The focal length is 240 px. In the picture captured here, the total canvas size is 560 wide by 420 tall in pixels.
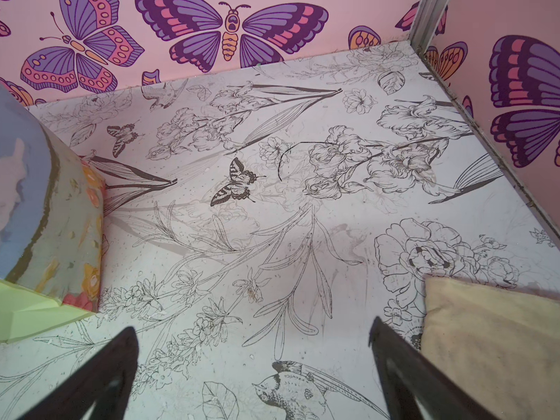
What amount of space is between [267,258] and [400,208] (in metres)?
0.18

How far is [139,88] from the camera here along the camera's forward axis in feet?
1.64

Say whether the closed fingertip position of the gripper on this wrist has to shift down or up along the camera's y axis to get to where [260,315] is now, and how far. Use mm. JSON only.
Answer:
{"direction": "down", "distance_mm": 61}

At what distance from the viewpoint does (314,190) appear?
34.5 cm

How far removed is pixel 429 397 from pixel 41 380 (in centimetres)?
37.2

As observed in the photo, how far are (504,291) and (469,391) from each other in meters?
0.09

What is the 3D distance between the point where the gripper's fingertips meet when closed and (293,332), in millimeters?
181

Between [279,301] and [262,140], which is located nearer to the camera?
[279,301]

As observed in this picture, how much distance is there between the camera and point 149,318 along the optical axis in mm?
267

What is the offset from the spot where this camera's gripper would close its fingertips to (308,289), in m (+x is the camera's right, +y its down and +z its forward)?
(0.041, 0.037, 0.185)

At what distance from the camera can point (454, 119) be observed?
0.40 m

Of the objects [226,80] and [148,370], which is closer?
[148,370]

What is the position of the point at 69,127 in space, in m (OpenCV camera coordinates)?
(-0.443, -0.162, 0.447)

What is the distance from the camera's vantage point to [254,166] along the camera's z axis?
37.2cm

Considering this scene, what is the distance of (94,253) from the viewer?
280mm

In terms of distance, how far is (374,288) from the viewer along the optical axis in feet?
0.92

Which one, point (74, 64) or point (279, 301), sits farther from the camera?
point (74, 64)

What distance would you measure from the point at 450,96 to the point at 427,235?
339 millimetres

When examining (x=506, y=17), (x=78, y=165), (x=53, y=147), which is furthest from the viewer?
(x=506, y=17)

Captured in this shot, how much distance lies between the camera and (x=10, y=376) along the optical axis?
0.786ft

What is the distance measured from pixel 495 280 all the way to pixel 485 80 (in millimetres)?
321

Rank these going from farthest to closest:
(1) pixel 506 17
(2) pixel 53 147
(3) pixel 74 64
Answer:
(3) pixel 74 64 > (1) pixel 506 17 > (2) pixel 53 147

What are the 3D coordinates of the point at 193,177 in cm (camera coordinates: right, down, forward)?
(-14.1, -5.0, 36.7)

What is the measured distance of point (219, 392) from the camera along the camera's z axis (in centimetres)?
23.4

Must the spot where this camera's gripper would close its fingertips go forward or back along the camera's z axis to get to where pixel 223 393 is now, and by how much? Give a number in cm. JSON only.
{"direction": "forward", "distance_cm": 13.8}

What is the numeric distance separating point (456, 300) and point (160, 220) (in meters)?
0.36

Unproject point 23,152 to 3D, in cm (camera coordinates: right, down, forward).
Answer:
(-23.5, -4.9, 19.0)
